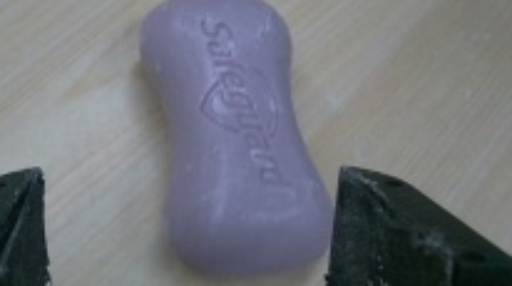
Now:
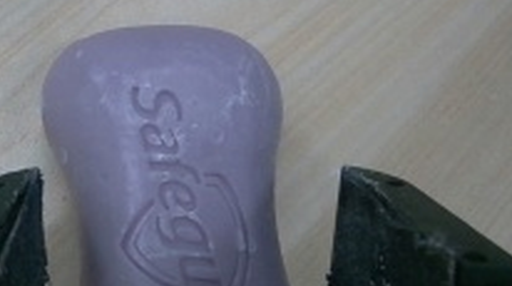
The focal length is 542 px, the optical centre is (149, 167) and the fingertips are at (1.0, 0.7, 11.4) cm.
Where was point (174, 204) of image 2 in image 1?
[231, 85]
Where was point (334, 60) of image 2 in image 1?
[324, 29]
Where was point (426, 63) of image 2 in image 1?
[388, 31]
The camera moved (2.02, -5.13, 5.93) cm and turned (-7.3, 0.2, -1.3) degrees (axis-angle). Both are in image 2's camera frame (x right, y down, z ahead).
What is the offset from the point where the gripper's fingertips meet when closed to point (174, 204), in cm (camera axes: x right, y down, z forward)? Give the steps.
In image 1: (231, 85)
Lens distortion: small
With the camera's turn undone = (231, 85) rotated by (7.3, -0.2, 1.3) degrees = (234, 15)
Shift in y = 15 - 204 = -189 px
Pixels from centre = 15 - 167 = -152 px
Depth = (focal length · move down - pixels from centre · move ahead) / shift = (542 · (-5.13) - (-152) · 5.93) / (-189) = (-2780.46 - (-901.36)) / (-189) = -1879.1 / (-189) = 9.9 cm
Right of the camera = (x - centre x) · depth / focal length = (174 - 149) · 9.9 / 542 = 0.5 cm
Down from the camera = (y - centre y) · depth / focal length = (204 - 167) · 9.9 / 542 = 0.7 cm
From the fingertips = (right, down, depth) - fingertips = (0.5, 0.7, 9.9) - (1.0, 0.7, 11.4) = (-0.5, 0.0, -1.5) cm
If I closed now, would that point be between the fingertips? yes
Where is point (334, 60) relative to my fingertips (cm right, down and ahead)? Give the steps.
In image 1: (324, 29)
Lens distortion: small
With the camera's turn undone = (324, 29) rotated by (7.3, -0.2, 1.3) degrees = (333, -43)
Shift in y = -43 - 60 = -103 px
Pixels from centre = -43 - 167 = -210 px
Depth = (focal length · move down - pixels from centre · move ahead) / shift = (542 · (-5.13) - (-210) · 5.93) / (-103) = (-2780.46 - (-1245.3)) / (-103) = -1535.16 / (-103) = 14.9 cm
Right of the camera = (x - centre x) · depth / focal length = (334 - 149) · 14.9 / 542 = 5.1 cm
Down from the camera = (y - centre y) · depth / focal length = (60 - 167) · 14.9 / 542 = -2.9 cm
From the fingertips = (right, down, depth) - fingertips = (5.1, -2.9, 14.9) - (1.0, 0.7, 11.4) = (4.1, -3.6, 3.5) cm
If I closed now, would that point be between the fingertips? no
